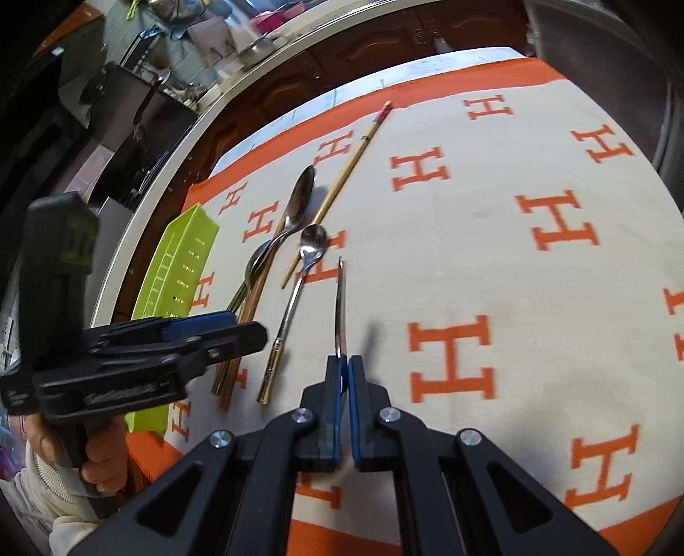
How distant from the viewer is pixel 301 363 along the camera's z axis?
0.172 metres

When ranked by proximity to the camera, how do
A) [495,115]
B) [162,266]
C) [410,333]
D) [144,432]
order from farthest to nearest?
[162,266] → [144,432] → [495,115] → [410,333]

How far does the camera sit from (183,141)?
1.761 ft

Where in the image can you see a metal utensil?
[339,308]

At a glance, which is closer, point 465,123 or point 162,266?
point 465,123

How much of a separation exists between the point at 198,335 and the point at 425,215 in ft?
0.526

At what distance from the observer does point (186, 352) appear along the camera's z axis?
0.103m

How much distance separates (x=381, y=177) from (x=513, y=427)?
20.4cm

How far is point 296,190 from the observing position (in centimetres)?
22.2

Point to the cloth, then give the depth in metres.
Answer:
(534,265), 0.120 metres

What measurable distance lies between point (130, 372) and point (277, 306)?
13.6 cm

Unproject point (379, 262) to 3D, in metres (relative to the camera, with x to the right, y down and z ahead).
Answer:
(0.024, -0.021, 0.174)

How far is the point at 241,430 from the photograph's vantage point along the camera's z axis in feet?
0.571

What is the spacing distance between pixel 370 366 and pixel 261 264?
13.7 cm

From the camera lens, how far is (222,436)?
6.3 centimetres

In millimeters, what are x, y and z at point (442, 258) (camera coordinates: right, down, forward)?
(60, -22, 152)

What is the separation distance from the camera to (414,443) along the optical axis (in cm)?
6.2

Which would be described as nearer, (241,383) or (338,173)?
(241,383)

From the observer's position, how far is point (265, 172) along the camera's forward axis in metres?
0.322
